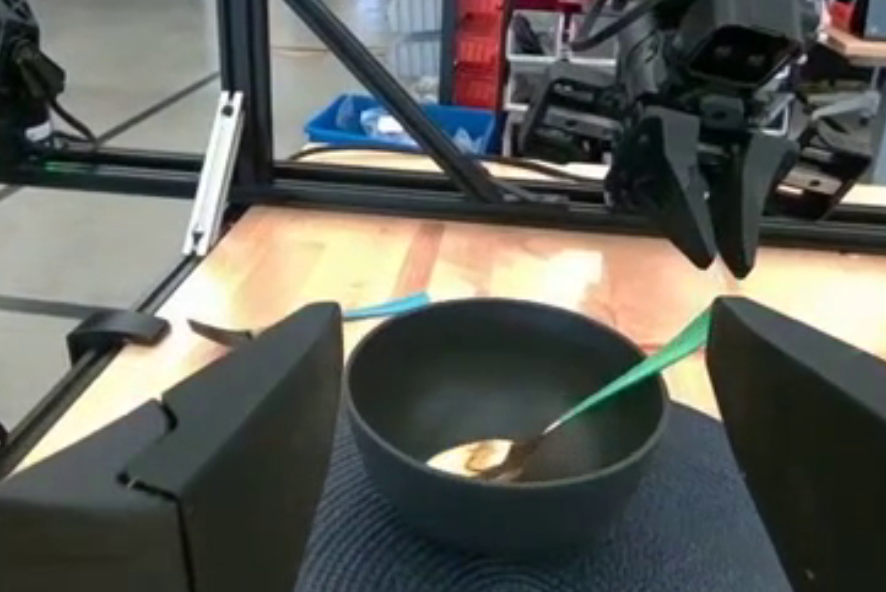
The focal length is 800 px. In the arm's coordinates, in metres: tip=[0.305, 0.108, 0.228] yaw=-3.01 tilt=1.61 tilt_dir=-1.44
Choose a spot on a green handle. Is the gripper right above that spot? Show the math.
Green handle: at (624, 379)
Where the gripper would land: below the picture
Offset right in the picture: about 0.076 m
Offset up in the picture: about 0.235 m
Picture right, in the arm's axes = (cos(yaw), sin(yaw)) = (cos(-3.01), sin(-3.01)) = (-0.991, -0.131)
Picture up, in the arm's axes = (-sin(yaw), cos(yaw)) = (0.131, -0.991)
Move = offset right * picture right + offset up * picture up = 0.076 * (-0.991, -0.131) + 0.235 * (0.131, -0.991) = (-0.045, -0.243) m
New position = tip + move = (0.305, 0.108) + (-0.045, -0.243) = (0.260, -0.135) m
Length of the move = sqrt((-0.045)^2 + (-0.243)^2) = 0.247 m
Lined up (within 0.02 m)? 0.247 >= 0.02, so no
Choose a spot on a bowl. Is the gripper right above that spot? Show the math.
Bowl: at (501, 411)
Where the gripper would land: below the picture
Offset right in the picture: about 0.022 m
Offset up in the picture: about 0.271 m
Picture right, in the arm's axes = (cos(yaw), sin(yaw)) = (cos(-3.01), sin(-3.01)) = (-0.991, -0.131)
Picture up, in the arm's axes = (-sin(yaw), cos(yaw)) = (0.131, -0.991)
Move = offset right * picture right + offset up * picture up = 0.022 * (-0.991, -0.131) + 0.271 * (0.131, -0.991) = (0.014, -0.271) m
New position = tip + move = (0.305, 0.108) + (0.014, -0.271) = (0.319, -0.163) m
Length of the move = sqrt(0.014^2 + (-0.271)^2) = 0.271 m
Lined up (within 0.02 m)? 0.271 >= 0.02, so no
